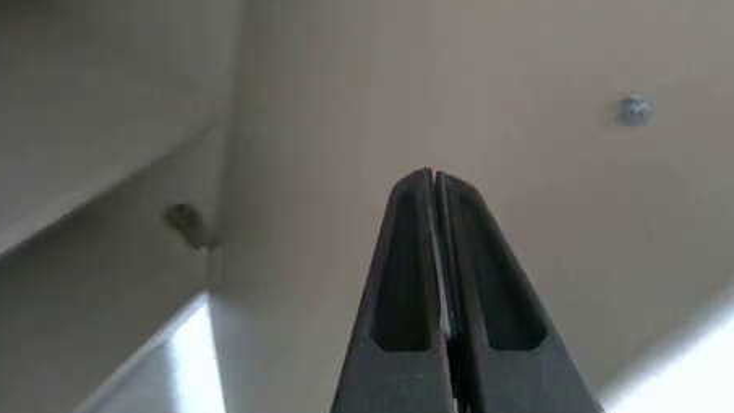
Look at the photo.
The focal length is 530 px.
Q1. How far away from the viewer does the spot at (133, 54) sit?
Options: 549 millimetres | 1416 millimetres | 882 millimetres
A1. 549 millimetres

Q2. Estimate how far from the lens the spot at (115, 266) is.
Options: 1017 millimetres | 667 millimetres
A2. 667 millimetres

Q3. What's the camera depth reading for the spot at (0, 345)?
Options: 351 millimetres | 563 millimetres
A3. 563 millimetres

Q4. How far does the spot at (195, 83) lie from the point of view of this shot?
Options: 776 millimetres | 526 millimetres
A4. 526 millimetres

